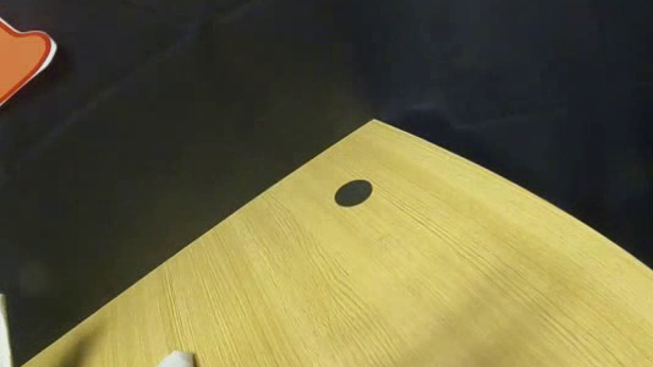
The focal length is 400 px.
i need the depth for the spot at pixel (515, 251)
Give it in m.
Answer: 0.348 metres, roughly.
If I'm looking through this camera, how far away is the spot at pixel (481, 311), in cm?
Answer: Around 31.3 centimetres.
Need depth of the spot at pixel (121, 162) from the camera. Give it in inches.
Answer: That's 17.7 inches.
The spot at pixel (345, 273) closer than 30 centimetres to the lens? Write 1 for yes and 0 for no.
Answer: 0
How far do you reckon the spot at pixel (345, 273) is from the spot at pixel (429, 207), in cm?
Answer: I get 13.1 centimetres.
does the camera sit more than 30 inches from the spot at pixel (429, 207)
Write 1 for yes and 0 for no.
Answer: 0
